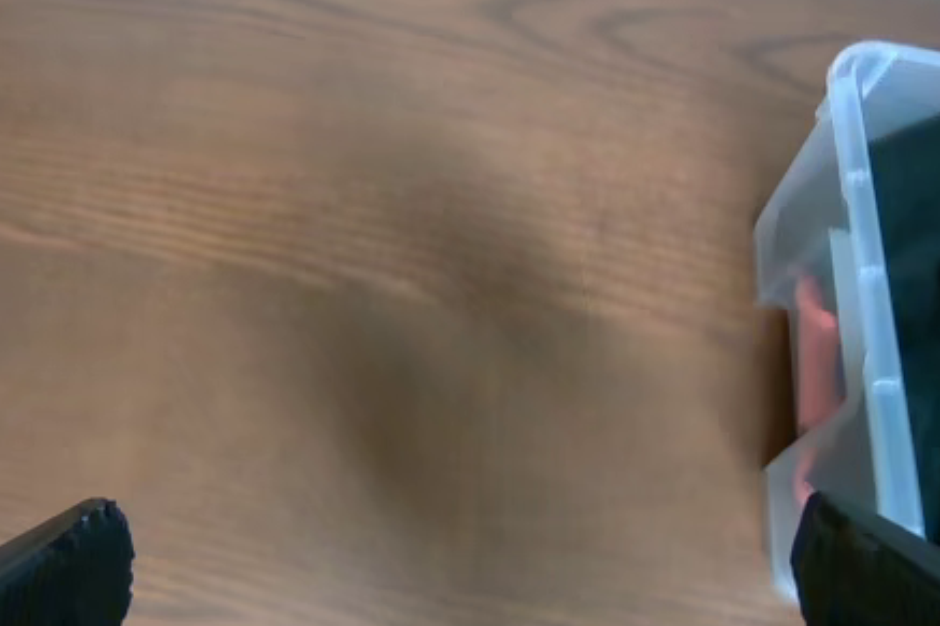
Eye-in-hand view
Q1. How far forward along the tool axis does the container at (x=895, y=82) sit relative to the gripper's fingertips?
(a) 6.4 inches (b) 11.5 inches (c) 3.5 inches
A1. (b)

Q2. Could you tell me the side and height adjustment to line the gripper up with the container?
(a) 9.0 inches to the right / 0.4 inches up (b) 9.0 inches to the left / 0.4 inches up
A2. (a)

